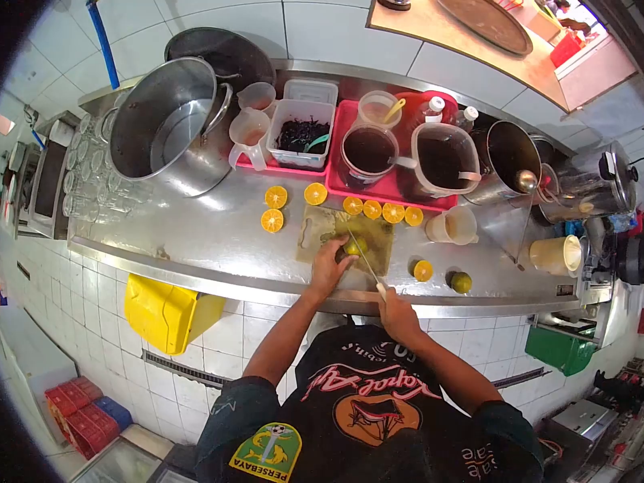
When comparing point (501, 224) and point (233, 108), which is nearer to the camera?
point (233, 108)

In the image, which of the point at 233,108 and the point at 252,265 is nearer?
the point at 233,108

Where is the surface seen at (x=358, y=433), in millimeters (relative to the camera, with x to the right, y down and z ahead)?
(34, 225, 223)

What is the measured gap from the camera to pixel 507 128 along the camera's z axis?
469 millimetres

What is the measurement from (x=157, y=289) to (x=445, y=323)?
1.639 m

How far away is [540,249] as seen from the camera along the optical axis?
61.3 cm

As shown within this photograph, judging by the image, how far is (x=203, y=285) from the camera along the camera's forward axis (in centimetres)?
64.9

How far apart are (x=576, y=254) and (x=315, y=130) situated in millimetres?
888

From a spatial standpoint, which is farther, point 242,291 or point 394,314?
point 242,291

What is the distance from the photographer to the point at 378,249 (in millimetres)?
633

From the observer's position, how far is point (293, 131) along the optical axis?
607 millimetres

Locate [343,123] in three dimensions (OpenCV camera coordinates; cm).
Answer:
(5.2, -31.8, 61.4)

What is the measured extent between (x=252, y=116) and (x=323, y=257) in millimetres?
384

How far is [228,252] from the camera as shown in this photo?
2.116 ft

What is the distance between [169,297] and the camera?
88.0cm

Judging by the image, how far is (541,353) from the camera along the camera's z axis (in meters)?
1.188

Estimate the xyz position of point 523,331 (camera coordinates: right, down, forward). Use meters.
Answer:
(1.596, 0.758, 1.410)

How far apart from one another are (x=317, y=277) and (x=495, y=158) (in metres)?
0.544

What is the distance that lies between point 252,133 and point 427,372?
0.703 meters

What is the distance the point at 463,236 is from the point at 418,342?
0.890ft

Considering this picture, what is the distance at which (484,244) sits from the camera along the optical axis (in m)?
0.683
